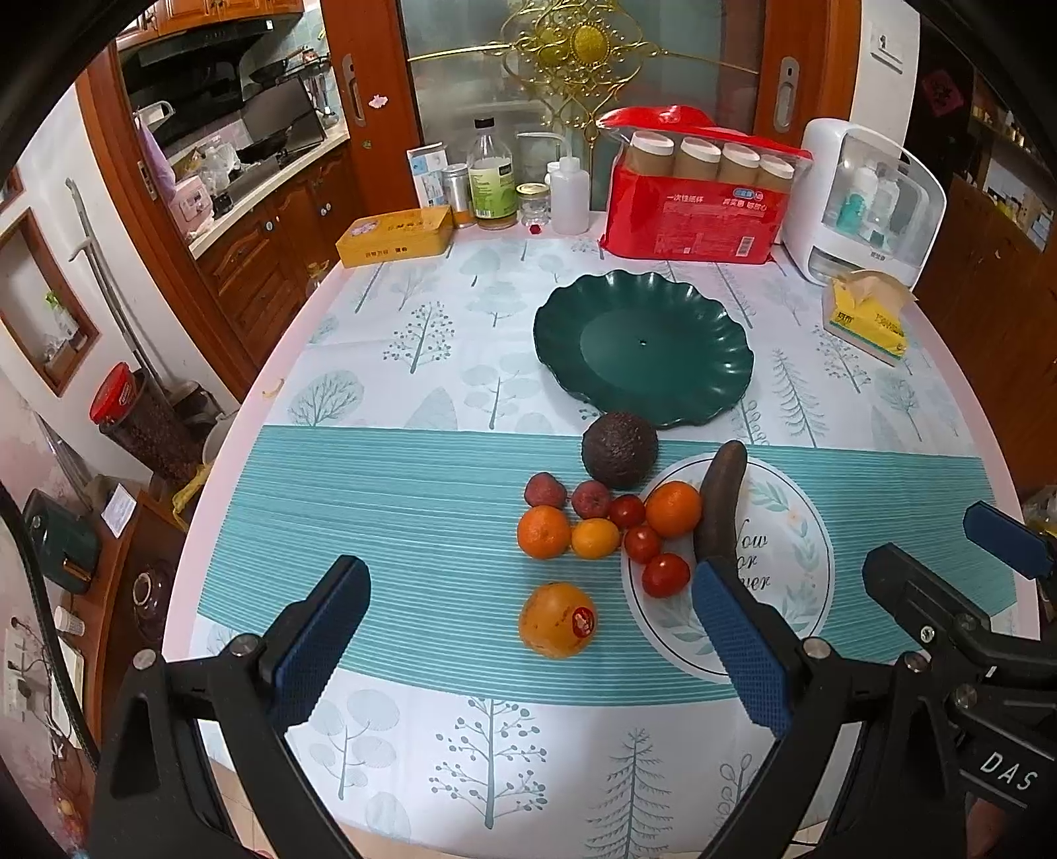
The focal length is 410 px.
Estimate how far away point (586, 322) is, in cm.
44.9
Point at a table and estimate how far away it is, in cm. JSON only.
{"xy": [410, 371], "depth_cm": 42.8}
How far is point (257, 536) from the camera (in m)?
0.33
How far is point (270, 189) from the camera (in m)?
1.09
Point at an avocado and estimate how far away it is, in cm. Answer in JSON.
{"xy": [619, 450], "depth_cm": 29.9}
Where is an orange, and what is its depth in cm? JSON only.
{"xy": [559, 620], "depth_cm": 23.0}
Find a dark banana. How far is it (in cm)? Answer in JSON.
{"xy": [721, 506], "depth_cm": 28.6}
